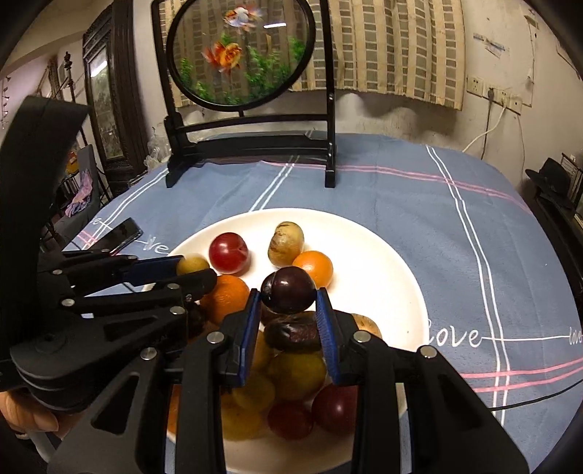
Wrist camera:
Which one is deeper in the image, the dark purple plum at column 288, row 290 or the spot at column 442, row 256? the spot at column 442, row 256
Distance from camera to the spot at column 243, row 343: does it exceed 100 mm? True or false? false
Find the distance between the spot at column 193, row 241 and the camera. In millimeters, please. 236 mm
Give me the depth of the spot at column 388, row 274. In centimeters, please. 18.7 cm
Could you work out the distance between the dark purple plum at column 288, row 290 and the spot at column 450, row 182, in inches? 14.6 in
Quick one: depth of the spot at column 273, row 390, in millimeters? 112 mm
